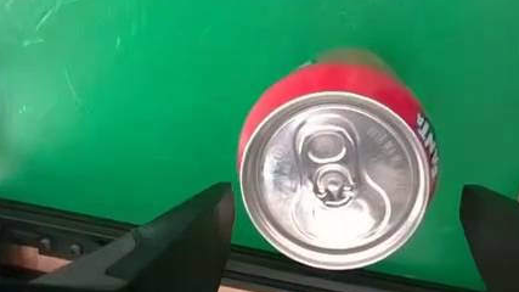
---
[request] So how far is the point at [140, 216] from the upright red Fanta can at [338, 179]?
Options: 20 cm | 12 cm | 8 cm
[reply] 20 cm
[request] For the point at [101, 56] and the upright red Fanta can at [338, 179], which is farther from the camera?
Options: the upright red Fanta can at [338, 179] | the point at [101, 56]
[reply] the point at [101, 56]
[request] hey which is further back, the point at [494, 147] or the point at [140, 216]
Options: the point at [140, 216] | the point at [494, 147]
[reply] the point at [140, 216]
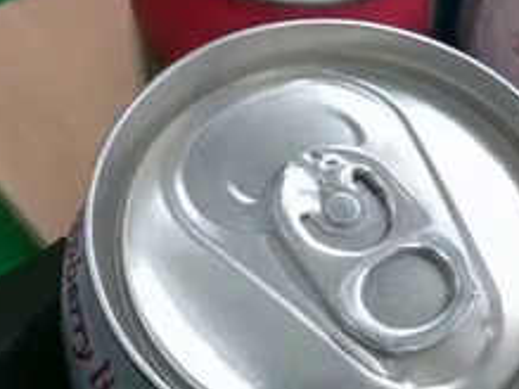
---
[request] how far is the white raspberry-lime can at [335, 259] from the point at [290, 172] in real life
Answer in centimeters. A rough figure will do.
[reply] 1 cm.
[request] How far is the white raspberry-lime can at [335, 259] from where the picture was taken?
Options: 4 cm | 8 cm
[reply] 8 cm
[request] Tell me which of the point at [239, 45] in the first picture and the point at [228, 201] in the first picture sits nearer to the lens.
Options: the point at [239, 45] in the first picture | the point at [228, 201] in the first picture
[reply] the point at [228, 201] in the first picture
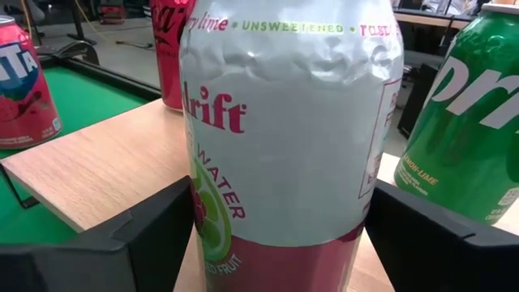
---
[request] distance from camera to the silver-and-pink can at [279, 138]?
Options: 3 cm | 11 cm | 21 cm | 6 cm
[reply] 6 cm
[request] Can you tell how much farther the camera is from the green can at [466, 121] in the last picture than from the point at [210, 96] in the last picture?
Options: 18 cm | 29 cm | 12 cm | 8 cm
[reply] 8 cm
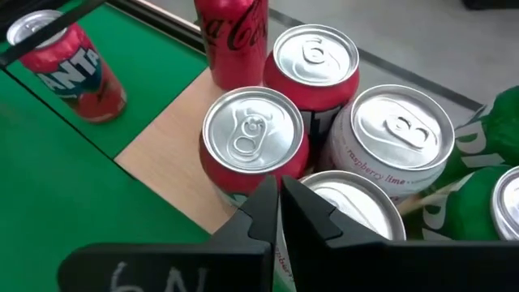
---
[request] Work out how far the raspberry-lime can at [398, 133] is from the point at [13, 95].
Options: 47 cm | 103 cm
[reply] 47 cm
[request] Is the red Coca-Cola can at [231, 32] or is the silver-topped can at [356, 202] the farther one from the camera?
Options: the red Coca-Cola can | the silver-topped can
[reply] the red Coca-Cola can
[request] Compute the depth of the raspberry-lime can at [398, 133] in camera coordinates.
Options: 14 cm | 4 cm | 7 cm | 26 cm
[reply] 14 cm
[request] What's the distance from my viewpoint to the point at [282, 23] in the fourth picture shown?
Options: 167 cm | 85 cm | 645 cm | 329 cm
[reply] 167 cm
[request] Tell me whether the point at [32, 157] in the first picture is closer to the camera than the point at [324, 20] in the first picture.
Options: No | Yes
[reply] No
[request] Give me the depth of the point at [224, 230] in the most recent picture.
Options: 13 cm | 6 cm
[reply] 6 cm
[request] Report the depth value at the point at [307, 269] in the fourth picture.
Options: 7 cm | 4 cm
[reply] 7 cm
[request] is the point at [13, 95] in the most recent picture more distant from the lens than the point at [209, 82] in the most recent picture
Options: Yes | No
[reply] Yes
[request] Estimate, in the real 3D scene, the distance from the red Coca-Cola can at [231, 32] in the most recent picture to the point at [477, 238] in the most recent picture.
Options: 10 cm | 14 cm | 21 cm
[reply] 21 cm
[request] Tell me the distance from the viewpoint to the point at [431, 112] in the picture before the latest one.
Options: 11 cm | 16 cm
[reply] 16 cm
